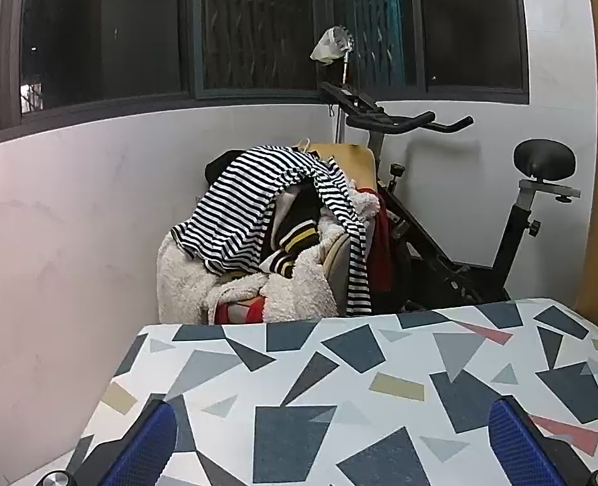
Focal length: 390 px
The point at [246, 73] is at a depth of 1.66 meters.
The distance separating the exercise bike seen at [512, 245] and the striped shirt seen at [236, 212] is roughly 0.86 meters.
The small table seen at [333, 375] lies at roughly 0.60 meters from the camera.
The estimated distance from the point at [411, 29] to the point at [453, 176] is 0.75 meters.
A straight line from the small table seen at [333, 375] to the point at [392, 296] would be 0.80 meters long.
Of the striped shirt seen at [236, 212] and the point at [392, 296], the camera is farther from the point at [392, 296].
